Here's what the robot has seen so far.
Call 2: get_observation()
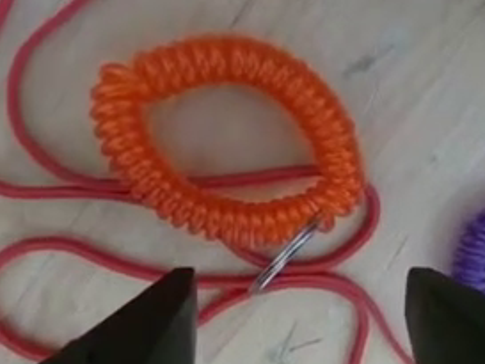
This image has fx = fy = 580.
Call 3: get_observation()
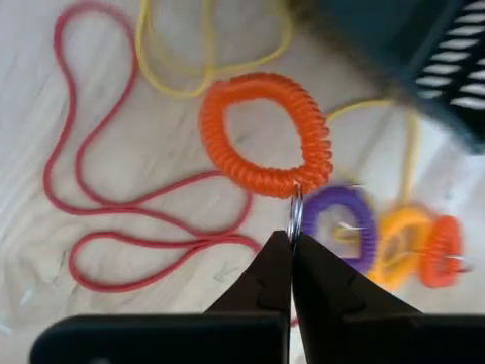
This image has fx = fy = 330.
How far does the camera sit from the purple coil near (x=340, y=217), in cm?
Approximately 18.2 cm.
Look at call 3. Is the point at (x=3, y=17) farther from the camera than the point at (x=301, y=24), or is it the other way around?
The point at (x=301, y=24) is the more distant one.
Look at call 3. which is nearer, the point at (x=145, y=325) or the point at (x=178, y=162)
The point at (x=145, y=325) is in front.
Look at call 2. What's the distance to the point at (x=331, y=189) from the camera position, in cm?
I'd say 12.3 cm.
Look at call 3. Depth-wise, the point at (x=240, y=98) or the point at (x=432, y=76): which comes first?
The nearer one is the point at (x=240, y=98).
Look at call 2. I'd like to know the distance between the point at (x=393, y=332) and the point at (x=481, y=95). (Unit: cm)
6.4 cm or so.
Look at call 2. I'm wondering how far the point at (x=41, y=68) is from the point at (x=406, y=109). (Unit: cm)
7.7 cm
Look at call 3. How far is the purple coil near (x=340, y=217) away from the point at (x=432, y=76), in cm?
Around 8.5 cm.
